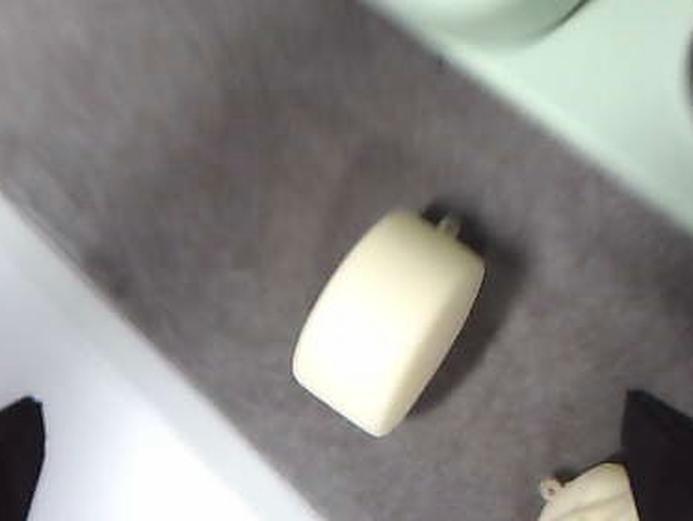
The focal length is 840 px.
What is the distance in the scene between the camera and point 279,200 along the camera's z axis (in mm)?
290

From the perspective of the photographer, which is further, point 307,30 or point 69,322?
point 69,322

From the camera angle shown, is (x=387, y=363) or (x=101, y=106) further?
(x=101, y=106)

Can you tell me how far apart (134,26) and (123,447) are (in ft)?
0.518

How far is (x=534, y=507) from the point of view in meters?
0.255

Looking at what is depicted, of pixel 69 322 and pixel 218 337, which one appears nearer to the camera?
pixel 218 337

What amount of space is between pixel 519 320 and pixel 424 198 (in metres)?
0.049

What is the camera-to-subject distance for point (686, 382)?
0.788 feet

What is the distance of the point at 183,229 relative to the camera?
0.304 m

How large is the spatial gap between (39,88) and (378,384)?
0.193 m

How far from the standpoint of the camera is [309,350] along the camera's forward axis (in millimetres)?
242

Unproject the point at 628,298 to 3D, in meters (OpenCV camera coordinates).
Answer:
(0.082, 0.011, 0.246)

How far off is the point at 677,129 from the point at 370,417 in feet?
0.368

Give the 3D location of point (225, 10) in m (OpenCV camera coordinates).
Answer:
(-0.044, -0.091, 0.301)

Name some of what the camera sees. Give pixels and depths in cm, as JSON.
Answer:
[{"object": "smooth rounded cream-white block", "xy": [387, 324], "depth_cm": 23.2}]

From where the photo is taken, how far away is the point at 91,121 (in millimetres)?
321

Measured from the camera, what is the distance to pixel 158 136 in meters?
0.310

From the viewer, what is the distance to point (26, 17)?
33.5cm
